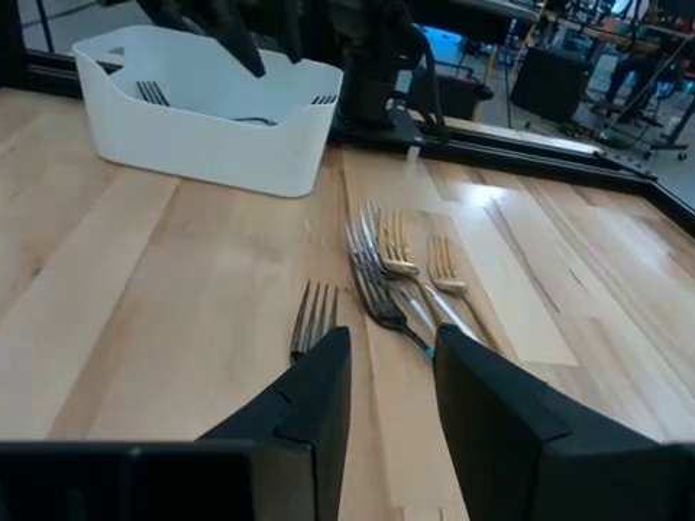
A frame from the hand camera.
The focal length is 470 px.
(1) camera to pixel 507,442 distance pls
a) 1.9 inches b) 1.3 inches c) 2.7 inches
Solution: c
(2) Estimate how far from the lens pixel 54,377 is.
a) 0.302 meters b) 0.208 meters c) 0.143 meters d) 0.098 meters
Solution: b
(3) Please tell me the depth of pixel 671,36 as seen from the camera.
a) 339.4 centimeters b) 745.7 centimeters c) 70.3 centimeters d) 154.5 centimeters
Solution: a
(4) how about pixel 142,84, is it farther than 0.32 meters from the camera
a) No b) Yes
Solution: b
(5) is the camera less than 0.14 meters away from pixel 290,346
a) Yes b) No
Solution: b
